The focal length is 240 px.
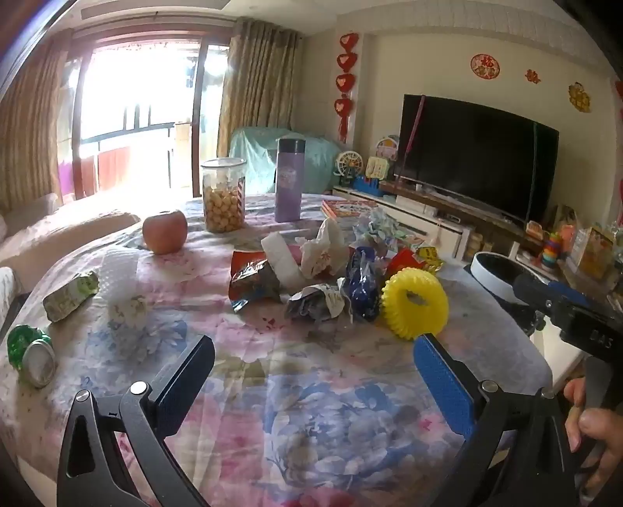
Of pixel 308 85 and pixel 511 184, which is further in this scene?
pixel 308 85

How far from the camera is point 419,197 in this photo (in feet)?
4.557

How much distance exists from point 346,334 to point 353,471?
0.458 ft

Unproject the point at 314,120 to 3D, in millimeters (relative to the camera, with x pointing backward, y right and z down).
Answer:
(-1926, -4, -1362)

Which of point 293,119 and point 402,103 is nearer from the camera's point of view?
point 402,103

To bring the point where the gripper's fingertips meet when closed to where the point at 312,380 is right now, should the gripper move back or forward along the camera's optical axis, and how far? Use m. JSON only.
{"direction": "forward", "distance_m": 0.058}

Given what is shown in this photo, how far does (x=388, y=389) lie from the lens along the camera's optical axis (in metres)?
0.184

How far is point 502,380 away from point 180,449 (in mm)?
303

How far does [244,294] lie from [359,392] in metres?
0.161

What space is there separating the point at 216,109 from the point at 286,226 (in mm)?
1830

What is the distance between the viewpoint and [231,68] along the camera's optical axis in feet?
4.426

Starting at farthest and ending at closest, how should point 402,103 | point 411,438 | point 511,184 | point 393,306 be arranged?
point 402,103 → point 511,184 → point 393,306 → point 411,438

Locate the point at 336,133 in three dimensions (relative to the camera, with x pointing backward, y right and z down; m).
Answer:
(-1.827, 0.180, -1.154)

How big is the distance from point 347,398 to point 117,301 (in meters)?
0.278

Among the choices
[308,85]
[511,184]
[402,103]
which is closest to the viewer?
[511,184]

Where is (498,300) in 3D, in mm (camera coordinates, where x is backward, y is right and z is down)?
(-319, 303, 49)

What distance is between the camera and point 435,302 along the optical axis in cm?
22.1

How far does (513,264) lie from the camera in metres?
0.435

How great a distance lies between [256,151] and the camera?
5.317 ft

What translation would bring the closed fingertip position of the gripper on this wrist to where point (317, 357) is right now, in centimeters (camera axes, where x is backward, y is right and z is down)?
(-8.1, 0.2, 4.3)

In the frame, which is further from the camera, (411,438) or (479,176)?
(479,176)

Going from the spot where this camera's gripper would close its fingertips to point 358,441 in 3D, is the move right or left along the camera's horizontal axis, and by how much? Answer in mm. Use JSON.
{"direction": "right", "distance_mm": 31}

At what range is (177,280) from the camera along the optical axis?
292mm

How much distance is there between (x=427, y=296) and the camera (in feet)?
0.732

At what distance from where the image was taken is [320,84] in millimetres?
1733

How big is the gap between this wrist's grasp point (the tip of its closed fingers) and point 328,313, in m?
0.109

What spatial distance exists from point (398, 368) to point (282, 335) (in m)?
0.115
